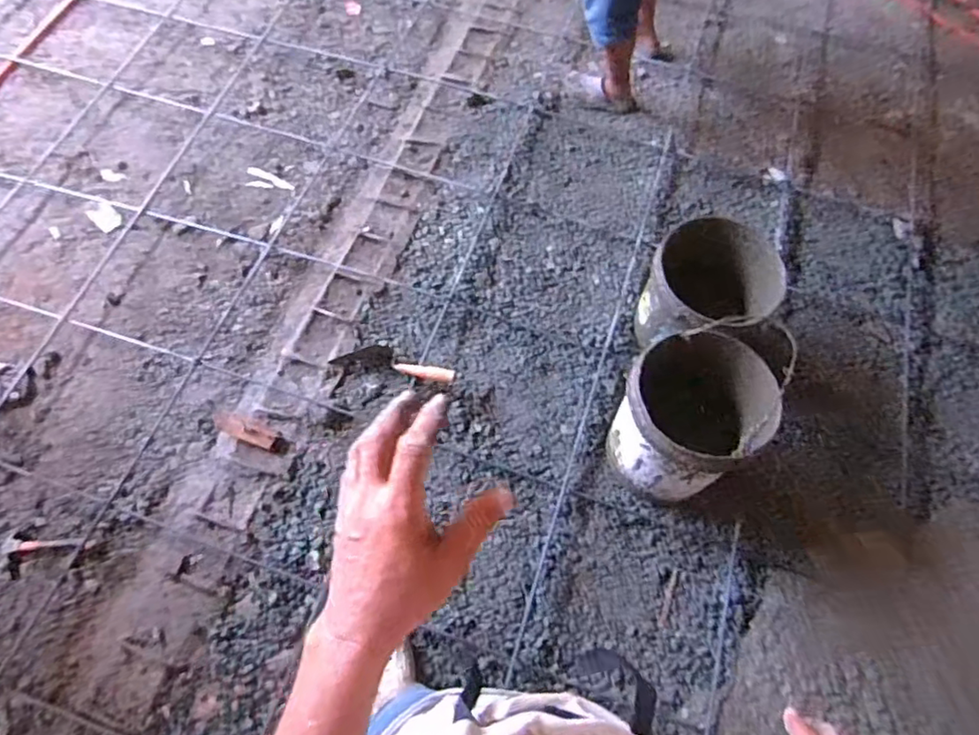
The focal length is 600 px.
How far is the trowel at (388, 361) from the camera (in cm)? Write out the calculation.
Endpoints: (329, 360), (455, 380)
Physical size ≈ 33.7 cm
Size in the image = sqrt((455 - 329)^2 + (380 - 360)^2) = 128 px
Distance from the camera = focal length * physical size / size in the image = 600 * 33.7 / 128 = 158.0 cm
